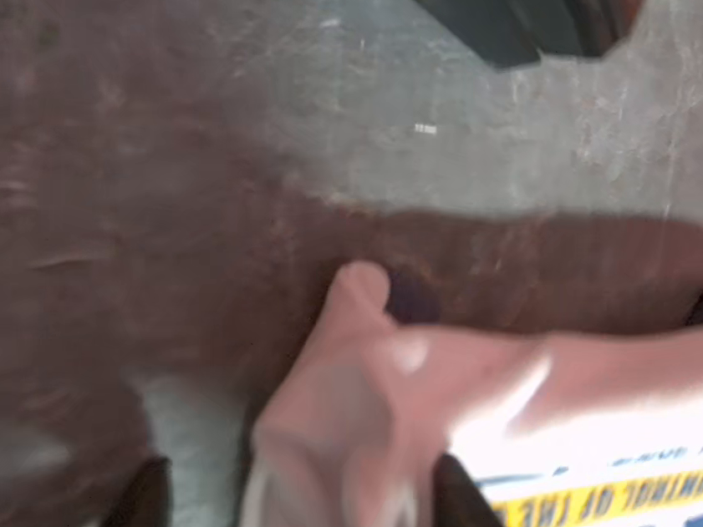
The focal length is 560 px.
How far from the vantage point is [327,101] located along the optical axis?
0.11 m

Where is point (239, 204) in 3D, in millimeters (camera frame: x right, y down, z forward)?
(-21, -11, 104)

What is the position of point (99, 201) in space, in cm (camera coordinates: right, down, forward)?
(-4.2, -1.0, 8.9)

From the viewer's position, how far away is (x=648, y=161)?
18.3 cm

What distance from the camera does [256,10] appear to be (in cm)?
9.7

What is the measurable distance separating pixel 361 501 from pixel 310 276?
0.136 ft

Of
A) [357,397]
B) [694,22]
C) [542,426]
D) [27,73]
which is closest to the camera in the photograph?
[27,73]

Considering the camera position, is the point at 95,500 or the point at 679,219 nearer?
the point at 95,500

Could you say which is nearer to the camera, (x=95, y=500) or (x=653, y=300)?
(x=95, y=500)

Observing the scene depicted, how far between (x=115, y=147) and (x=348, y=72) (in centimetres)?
4.8

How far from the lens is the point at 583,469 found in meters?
0.13

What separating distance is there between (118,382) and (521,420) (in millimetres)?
76

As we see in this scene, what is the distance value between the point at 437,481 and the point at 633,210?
12.3 cm

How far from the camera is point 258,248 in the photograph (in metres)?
0.11

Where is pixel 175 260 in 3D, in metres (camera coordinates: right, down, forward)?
(-0.032, -0.001, 0.100)

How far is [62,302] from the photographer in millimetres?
90

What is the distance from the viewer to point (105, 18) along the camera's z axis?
83 millimetres

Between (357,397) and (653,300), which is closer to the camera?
(357,397)

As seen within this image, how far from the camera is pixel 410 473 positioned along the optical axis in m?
0.10

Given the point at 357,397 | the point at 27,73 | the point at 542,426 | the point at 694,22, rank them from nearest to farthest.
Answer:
the point at 27,73, the point at 357,397, the point at 542,426, the point at 694,22

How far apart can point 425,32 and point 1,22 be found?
0.08 m

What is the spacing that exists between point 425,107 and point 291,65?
0.04 m

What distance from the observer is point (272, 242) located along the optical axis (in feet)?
0.36
